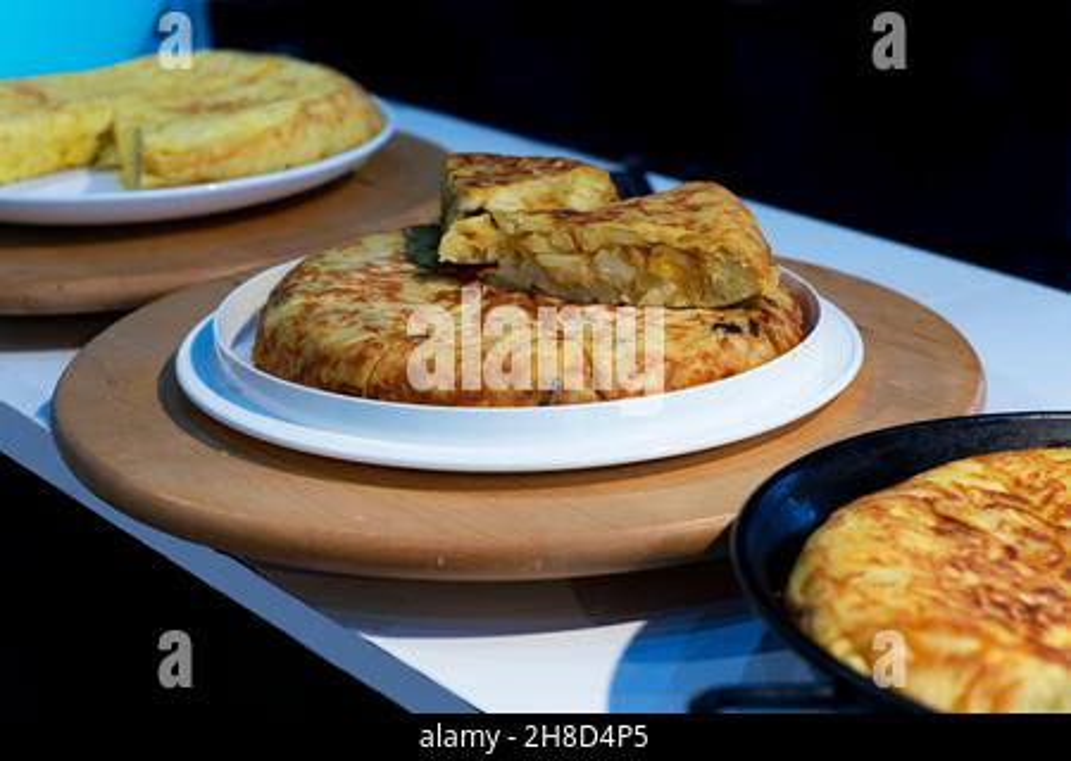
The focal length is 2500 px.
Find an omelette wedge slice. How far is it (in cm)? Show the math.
Pixel: (641, 250)
Edges: (498, 255), (769, 250)
Apparent span = sqrt((769 - 498)**2 + (255 - 250)**2) = 271 px
Real span ~ 12.1 cm
Depth = focal length * real span / apparent span = 2500 * 12.1 / 271 = 111.6 cm
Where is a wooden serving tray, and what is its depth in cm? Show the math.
Pixel: (460, 507)
Edges: (82, 479), (981, 400)
Apparent span = sqrt((981 - 82)**2 + (479 - 400)**2) = 902 px
Real span ~ 36.0 cm
Depth = focal length * real span / apparent span = 2500 * 36.0 / 902 = 99.8 cm
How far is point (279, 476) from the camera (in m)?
1.005
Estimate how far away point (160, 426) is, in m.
1.065
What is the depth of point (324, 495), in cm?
98.7
